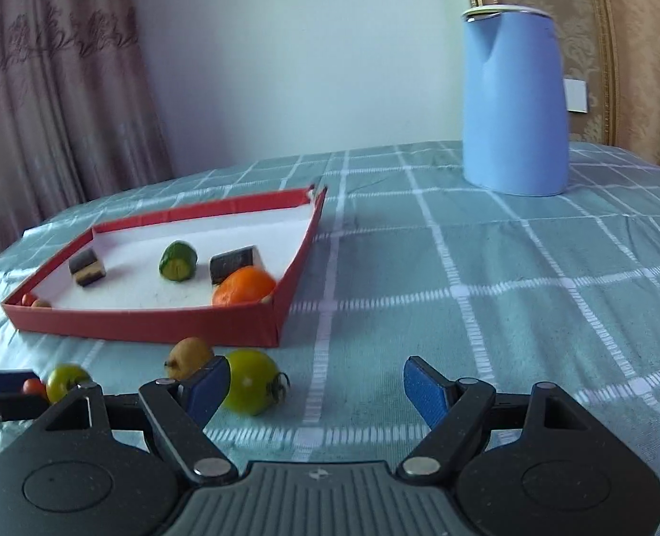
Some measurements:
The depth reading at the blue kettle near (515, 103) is 34 centimetres.
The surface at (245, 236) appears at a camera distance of 36 centimetres.
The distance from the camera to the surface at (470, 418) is 7 centimetres.
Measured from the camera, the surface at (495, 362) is 17 centimetres away.
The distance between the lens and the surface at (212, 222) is 38 centimetres.
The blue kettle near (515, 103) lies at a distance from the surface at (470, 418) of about 39 centimetres.
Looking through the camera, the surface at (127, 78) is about 112 centimetres away.
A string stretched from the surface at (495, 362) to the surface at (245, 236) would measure 27 centimetres.
